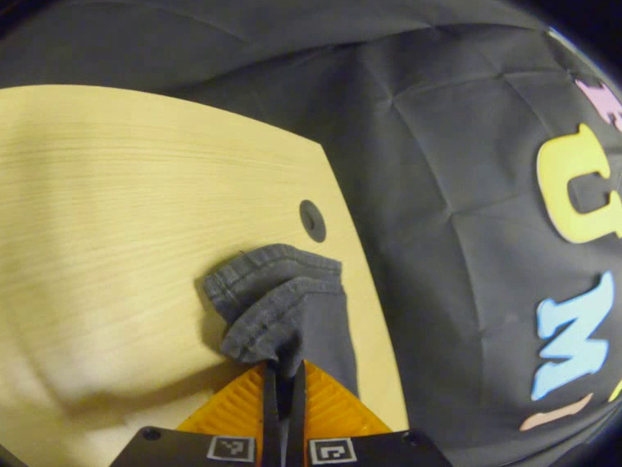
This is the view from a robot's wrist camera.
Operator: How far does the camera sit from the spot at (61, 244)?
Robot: 0.087 m.
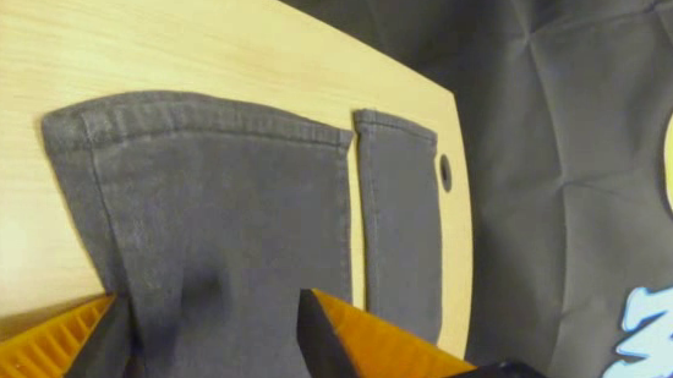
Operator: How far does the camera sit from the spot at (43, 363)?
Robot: 0.074 m.
